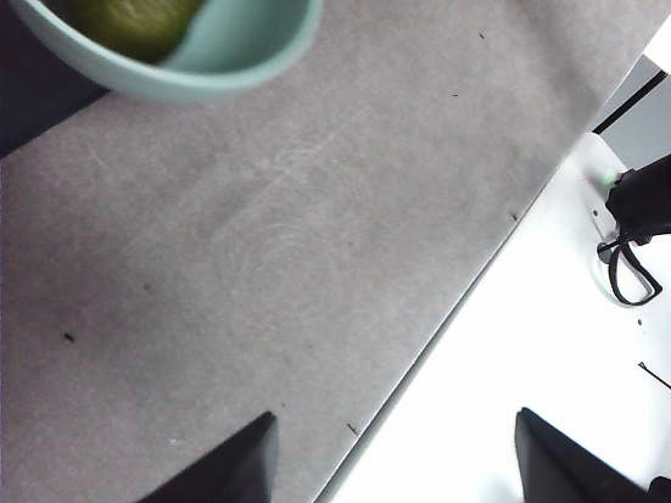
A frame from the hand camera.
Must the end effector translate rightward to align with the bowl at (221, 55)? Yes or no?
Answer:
no
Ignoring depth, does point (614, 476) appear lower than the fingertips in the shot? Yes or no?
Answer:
yes
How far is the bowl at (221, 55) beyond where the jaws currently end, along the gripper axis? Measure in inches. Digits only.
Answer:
8.1
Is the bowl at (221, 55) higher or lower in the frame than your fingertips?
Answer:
higher
